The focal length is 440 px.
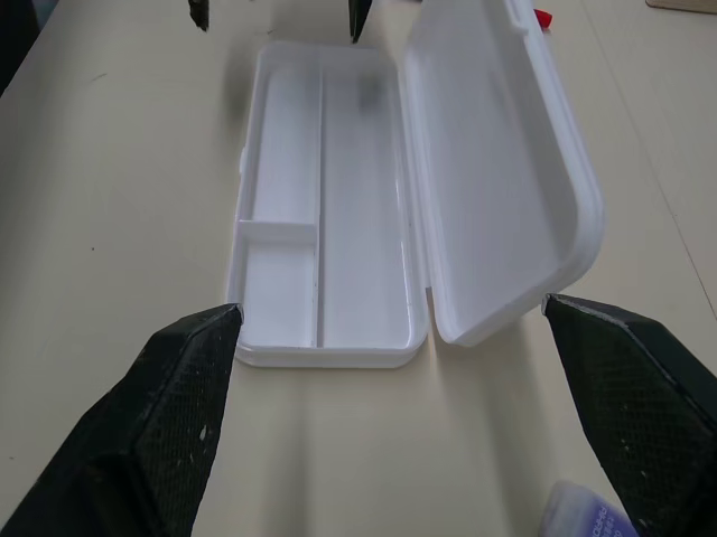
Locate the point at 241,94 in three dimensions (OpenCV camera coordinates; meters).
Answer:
(-0.070, -0.110, 0.272)

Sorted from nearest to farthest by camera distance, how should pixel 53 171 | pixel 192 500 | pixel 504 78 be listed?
pixel 192 500 → pixel 504 78 → pixel 53 171

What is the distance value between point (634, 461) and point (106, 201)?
0.788 feet

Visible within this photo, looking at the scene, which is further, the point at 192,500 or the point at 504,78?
the point at 504,78

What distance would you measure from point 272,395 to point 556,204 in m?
0.14

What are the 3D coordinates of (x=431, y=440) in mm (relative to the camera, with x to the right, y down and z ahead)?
(35, 75, 194)

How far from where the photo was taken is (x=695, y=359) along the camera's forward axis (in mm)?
66

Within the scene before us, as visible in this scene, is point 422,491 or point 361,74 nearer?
point 422,491

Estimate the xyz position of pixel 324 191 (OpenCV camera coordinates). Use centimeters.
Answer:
(-1.6, -4.3, 24.4)

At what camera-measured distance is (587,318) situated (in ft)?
0.27

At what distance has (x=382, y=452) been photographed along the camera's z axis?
18.8 centimetres

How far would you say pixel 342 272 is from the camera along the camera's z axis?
221 mm

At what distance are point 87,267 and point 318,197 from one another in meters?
0.12

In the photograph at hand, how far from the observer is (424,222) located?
0.780 ft

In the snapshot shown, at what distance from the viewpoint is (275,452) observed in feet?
0.60

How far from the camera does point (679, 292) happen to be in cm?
25.6

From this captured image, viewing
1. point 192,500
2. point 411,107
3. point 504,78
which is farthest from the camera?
point 411,107

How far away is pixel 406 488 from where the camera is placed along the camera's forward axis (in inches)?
7.23

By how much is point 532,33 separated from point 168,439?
161mm

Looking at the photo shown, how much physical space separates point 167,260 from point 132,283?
19 mm

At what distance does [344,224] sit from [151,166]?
0.362 feet

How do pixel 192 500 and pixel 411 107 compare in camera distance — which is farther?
pixel 411 107

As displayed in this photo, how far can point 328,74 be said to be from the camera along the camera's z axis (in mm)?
290
